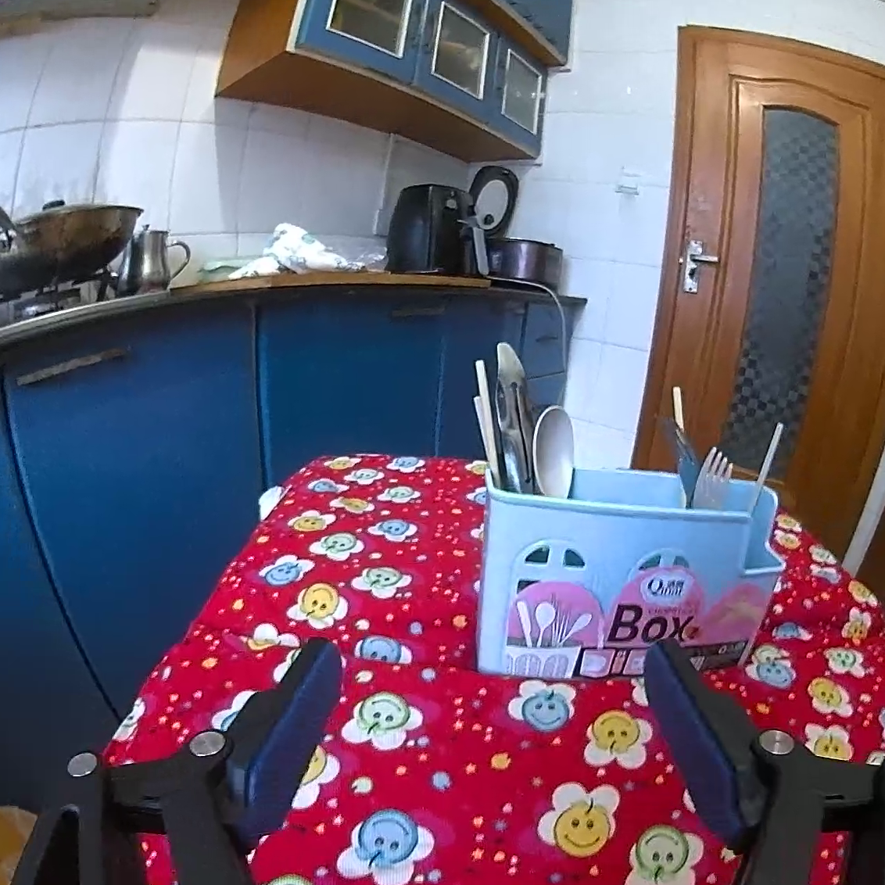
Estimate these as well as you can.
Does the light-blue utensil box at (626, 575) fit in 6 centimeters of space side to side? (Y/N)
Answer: N.
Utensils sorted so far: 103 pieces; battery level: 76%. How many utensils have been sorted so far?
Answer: 103 pieces
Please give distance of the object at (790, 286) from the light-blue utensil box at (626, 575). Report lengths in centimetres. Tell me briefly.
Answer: Just about 147.8 centimeters.
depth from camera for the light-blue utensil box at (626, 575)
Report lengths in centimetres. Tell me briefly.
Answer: About 24.9 centimeters.
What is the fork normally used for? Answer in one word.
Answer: Eating
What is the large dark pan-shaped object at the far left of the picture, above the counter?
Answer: It is a wok sitting on the stove.
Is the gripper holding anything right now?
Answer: No, it's empty.
